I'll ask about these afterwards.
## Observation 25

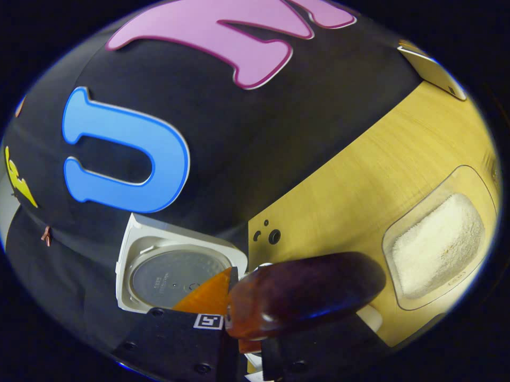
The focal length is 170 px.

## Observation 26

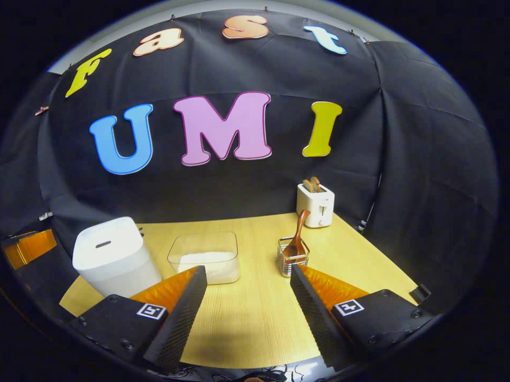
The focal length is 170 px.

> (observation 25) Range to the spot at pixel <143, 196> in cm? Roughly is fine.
32 cm
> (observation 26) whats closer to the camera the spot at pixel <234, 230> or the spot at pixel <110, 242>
The spot at pixel <110, 242>
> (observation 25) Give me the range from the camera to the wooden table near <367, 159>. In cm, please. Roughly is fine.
38 cm
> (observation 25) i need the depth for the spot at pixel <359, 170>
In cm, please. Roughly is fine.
40 cm
